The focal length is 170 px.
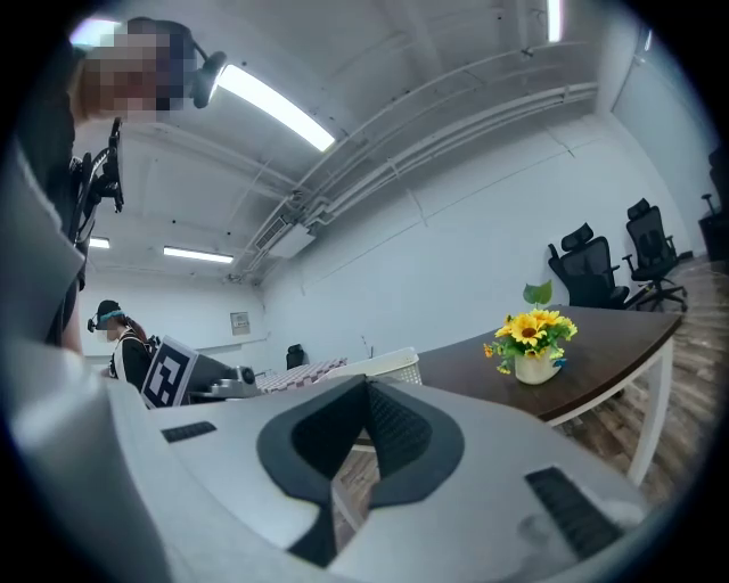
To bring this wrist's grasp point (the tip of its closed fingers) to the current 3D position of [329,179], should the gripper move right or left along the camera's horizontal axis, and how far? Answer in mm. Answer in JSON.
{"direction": "left", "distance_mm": 509}

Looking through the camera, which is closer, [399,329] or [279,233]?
[399,329]

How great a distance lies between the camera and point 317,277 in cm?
310.3

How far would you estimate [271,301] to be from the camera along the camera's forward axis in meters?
3.913

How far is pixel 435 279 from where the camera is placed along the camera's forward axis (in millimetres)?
2042

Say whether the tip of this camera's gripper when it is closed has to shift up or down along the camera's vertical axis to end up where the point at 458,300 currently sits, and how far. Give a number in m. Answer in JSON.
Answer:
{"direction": "down", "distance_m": 0.110}

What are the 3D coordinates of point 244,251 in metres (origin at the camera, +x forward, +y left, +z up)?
(2.722, 2.196, 0.642)

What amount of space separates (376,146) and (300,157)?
1101mm

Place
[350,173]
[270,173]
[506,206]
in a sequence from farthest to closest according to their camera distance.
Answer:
[350,173], [270,173], [506,206]

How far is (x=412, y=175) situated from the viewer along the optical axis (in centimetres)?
222.7

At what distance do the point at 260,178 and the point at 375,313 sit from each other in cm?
264.4

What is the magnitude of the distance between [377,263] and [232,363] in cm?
375.9

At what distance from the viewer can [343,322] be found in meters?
2.743

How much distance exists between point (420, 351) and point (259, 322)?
151.76 inches

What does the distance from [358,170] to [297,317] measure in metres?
2.951

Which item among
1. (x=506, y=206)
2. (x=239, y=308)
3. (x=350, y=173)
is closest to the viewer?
(x=506, y=206)

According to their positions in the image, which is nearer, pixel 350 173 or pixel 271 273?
pixel 350 173

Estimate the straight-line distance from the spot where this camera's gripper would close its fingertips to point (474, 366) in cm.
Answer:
65.2

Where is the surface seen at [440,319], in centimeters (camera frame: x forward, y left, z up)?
(198.5, -92.1, -40.6)

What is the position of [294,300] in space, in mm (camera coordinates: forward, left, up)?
(3422, 1470, -286)

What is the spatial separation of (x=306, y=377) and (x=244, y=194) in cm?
247.3

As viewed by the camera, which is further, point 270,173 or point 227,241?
point 227,241

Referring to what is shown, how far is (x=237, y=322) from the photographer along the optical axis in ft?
11.354

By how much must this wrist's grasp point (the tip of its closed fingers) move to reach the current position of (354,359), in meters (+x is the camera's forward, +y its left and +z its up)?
(2.479, 0.154, -1.100)

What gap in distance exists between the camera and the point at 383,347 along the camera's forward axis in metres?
2.358

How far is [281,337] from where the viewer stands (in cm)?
362.3

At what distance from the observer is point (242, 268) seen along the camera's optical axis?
3.496m
